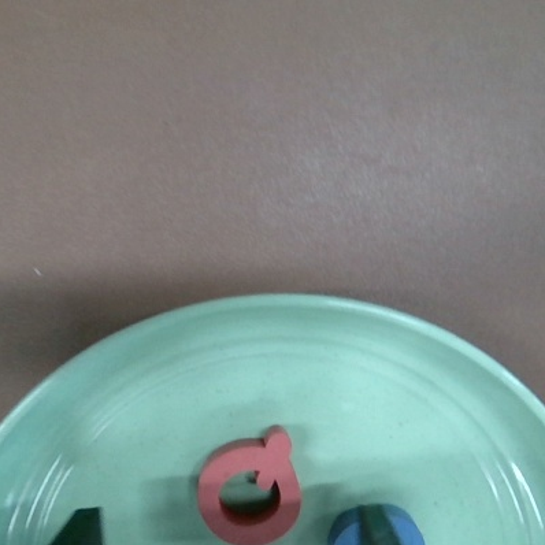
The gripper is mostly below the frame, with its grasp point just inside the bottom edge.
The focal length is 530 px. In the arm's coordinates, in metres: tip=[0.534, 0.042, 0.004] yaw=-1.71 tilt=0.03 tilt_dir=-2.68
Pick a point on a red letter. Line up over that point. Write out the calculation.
Red letter: pixel (251, 493)
Going straight down, the gripper lands at: (229, 523)
Offset right in the picture ~ 0.007 m
Offset up in the picture ~ 0.007 m
Picture right, in the arm's axes = (cos(yaw), sin(yaw)) = (cos(-1.71), sin(-1.71)) = (-0.139, -0.990)
Picture up, in the arm's axes = (-sin(yaw), cos(yaw)) = (0.990, -0.139)
Move = offset right * picture right + offset up * picture up = 0.007 * (-0.139, -0.990) + 0.007 * (0.990, -0.139) = (0.006, -0.008) m
New position = tip + move = (0.534, 0.042) + (0.006, -0.008) = (0.540, 0.034) m
Length of the move = sqrt(0.006**2 + (-0.008)**2) = 0.010 m
Lined up before the move (within 0.02 m)? 0.010 < 0.02, so yes
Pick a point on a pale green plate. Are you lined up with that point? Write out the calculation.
Pale green plate: pixel (425, 397)
Going straight down, the gripper lands at: (229, 523)
Offset right in the picture ~ 0.060 m
Offset up in the picture ~ 0.039 m
Picture right, in the arm's axes = (cos(yaw), sin(yaw)) = (cos(-1.71), sin(-1.71)) = (-0.139, -0.990)
Picture up, in the arm's axes = (-sin(yaw), cos(yaw)) = (0.990, -0.139)
Move = offset right * picture right + offset up * picture up = 0.060 * (-0.139, -0.990) + 0.039 * (0.990, -0.139) = (0.030, -0.065) m
New position = tip + move = (0.534, 0.042) + (0.030, -0.065) = (0.564, -0.023) m
Length of the move = sqrt(0.030**2 + (-0.065)**2) = 0.072 m
Lined up (within 0.02 m)? 0.072 >= 0.02, so no
